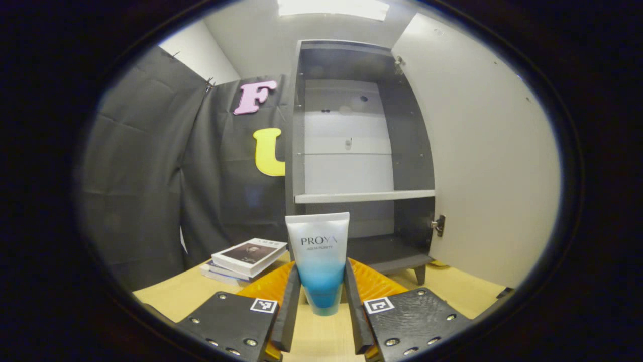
<question>Quick one: how much further out is pixel (x=271, y=132) than pixel (x=375, y=233) (cm)?</question>
<answer>28.2 centimetres</answer>
<question>the depth at pixel (x=234, y=130) (cm)?</question>
<answer>89.9 centimetres</answer>
<question>What's the spatial distance between pixel (x=375, y=233) and pixel (x=271, y=132) (cm)?</question>
<answer>84.5 centimetres</answer>
<question>What depth would a depth sensor at the camera report for pixel (x=189, y=181) (cm)?</question>
<answer>80.2 centimetres</answer>
<question>In the actual world, pixel (x=276, y=155) is how far from pixel (x=234, y=130) (cm)?</question>
<answer>36.8 centimetres</answer>
<question>For the log: distance between pixel (x=188, y=209) and pixel (x=217, y=179) (cm)?</question>
<answer>33.6 centimetres</answer>
<question>Estimate depth: pixel (x=217, y=179). (in cm)</question>
<answer>85.2 centimetres</answer>
<question>camera to pixel (x=188, y=209) distance pls
(in cm)</question>
<answer>79.3 centimetres</answer>
